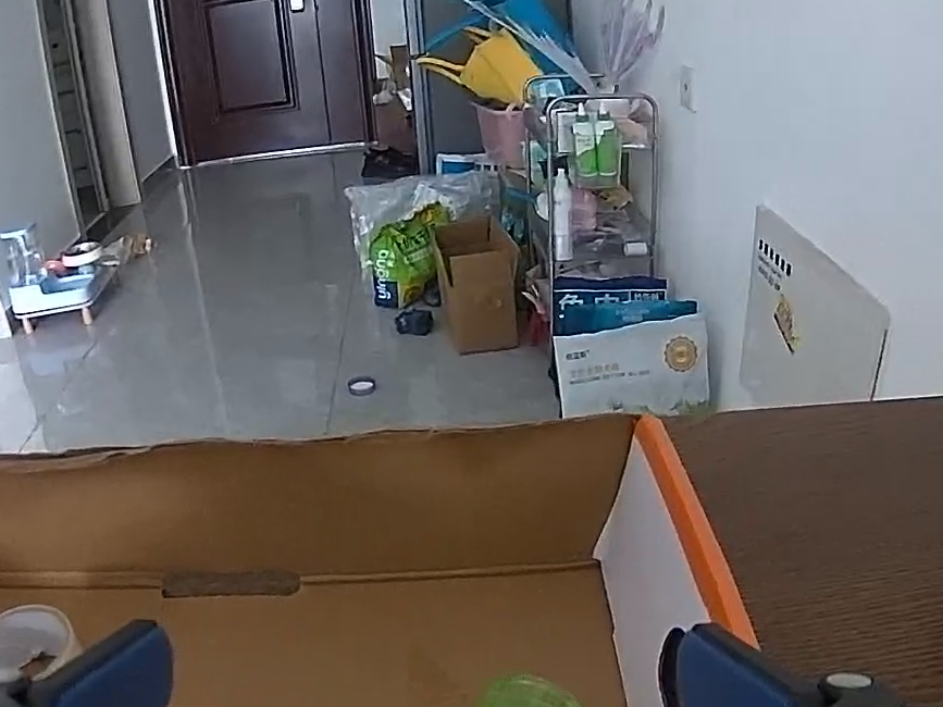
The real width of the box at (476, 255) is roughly 19 cm.
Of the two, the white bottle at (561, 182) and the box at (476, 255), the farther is the box.
